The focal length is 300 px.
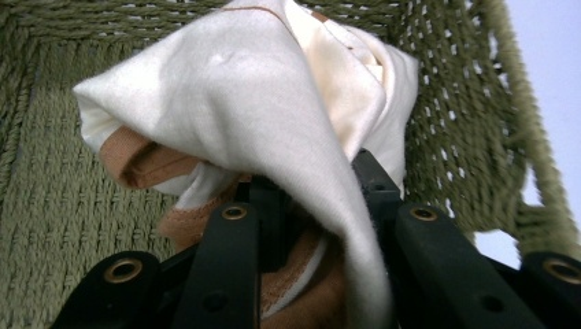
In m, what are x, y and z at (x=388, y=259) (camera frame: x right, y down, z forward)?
(0.026, 0.025, 0.079)

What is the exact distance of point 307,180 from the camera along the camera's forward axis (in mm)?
76

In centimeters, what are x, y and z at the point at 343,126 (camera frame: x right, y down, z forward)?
(1.7, -1.2, 9.7)

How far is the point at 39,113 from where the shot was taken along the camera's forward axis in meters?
0.20

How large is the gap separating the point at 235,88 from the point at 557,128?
29.3cm

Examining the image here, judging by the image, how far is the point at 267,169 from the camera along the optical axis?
7.9 centimetres

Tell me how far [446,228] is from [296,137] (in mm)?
43

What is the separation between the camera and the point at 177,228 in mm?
112

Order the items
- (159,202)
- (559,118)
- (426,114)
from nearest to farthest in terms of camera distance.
(426,114) < (159,202) < (559,118)

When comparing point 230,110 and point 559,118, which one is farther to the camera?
point 559,118

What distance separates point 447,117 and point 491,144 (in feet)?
0.10

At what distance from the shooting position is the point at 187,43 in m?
0.10

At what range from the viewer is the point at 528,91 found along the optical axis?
103 mm

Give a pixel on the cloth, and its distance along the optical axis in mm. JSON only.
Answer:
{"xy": [239, 103], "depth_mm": 81}

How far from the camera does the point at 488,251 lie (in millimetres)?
211

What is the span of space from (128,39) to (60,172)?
0.338ft

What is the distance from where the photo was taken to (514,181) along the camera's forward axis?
10.5cm

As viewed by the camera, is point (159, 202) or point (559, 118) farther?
point (559, 118)
